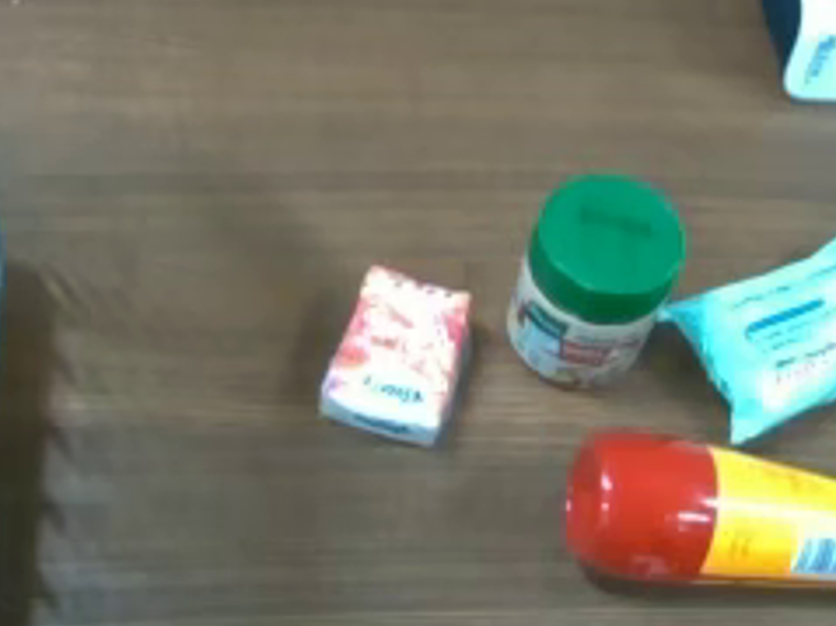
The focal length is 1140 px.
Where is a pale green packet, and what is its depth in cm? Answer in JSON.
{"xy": [802, 330], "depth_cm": 54.3}
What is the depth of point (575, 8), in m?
0.692
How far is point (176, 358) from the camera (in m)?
0.536
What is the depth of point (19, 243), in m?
0.562
